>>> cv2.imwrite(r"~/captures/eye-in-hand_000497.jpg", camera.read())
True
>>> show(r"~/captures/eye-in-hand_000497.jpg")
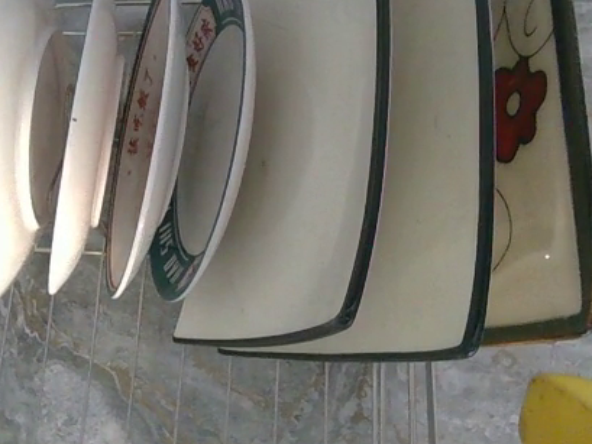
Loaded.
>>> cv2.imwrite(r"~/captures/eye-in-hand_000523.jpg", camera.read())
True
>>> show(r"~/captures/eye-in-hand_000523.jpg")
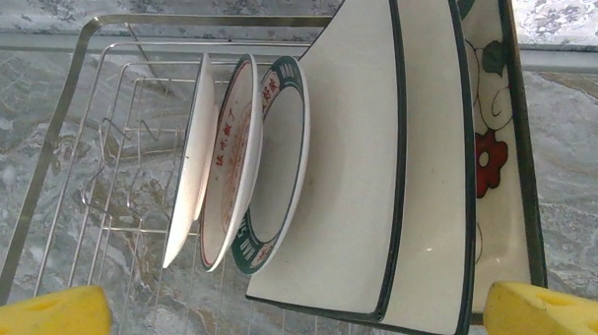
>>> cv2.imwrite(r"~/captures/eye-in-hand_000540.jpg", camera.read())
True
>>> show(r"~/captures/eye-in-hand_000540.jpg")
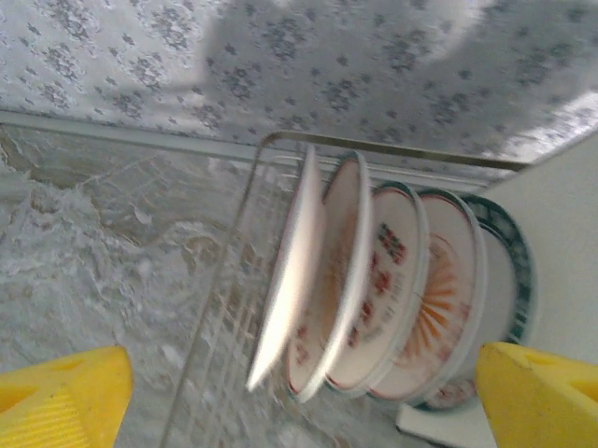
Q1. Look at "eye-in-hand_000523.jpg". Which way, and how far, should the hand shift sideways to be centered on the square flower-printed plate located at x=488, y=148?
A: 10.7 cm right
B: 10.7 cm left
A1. A: 10.7 cm right

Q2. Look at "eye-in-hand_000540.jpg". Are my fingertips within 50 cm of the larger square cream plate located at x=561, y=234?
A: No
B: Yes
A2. B: Yes

